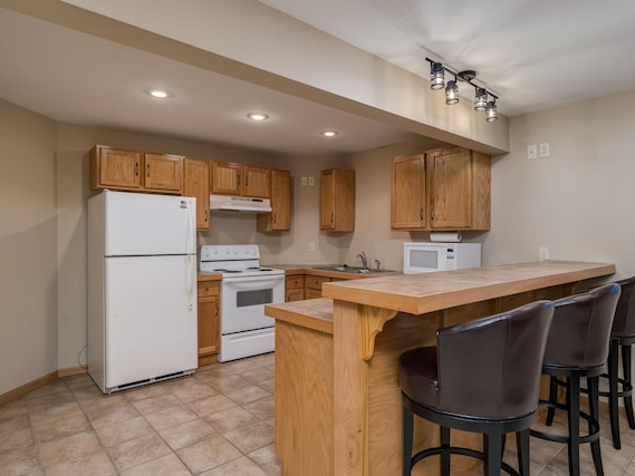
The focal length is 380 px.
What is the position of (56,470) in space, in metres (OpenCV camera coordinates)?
(-1.42, 1.27, 2.13)

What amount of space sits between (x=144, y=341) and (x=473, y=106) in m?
3.24

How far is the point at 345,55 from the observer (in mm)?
2062

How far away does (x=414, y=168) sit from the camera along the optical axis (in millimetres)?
3799

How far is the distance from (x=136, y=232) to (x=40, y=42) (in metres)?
1.52

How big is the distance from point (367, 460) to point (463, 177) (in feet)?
8.36

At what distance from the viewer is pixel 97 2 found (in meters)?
1.31

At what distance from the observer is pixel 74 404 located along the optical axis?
299cm

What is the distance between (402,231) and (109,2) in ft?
11.5

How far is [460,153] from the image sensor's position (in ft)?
11.2

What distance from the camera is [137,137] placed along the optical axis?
4.00 metres

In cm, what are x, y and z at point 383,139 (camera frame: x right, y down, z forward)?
(73, -108, 422)

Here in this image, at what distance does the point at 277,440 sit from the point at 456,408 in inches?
43.6

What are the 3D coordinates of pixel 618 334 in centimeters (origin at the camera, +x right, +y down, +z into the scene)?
(184, 59, 230)

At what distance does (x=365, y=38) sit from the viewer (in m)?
2.02

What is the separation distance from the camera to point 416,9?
1.77 meters

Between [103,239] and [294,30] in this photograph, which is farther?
[103,239]

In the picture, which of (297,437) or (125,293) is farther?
(125,293)

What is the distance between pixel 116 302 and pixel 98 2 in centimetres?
245

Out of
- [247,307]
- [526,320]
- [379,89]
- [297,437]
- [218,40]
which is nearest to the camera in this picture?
[526,320]

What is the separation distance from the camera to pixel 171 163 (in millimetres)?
3834

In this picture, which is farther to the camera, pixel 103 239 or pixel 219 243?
pixel 219 243

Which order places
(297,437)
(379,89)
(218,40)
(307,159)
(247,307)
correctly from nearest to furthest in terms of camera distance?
(218,40) → (297,437) → (379,89) → (247,307) → (307,159)
